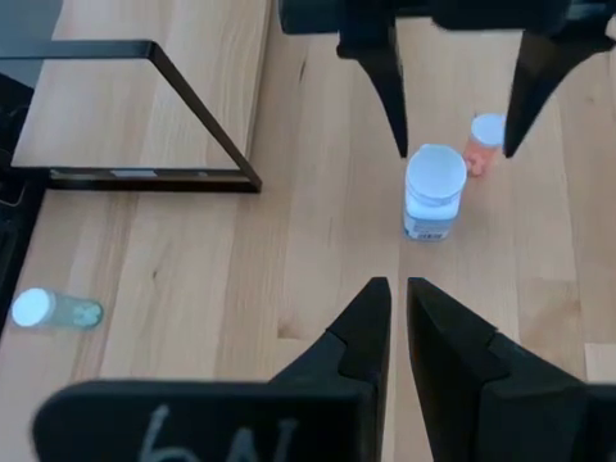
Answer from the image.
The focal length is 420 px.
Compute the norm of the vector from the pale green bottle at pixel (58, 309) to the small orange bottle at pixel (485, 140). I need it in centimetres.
32.9cm
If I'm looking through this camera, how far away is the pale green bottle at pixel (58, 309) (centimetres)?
29.3cm
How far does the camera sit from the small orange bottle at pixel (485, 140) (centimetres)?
30.0cm
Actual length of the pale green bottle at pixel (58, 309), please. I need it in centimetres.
6.4cm
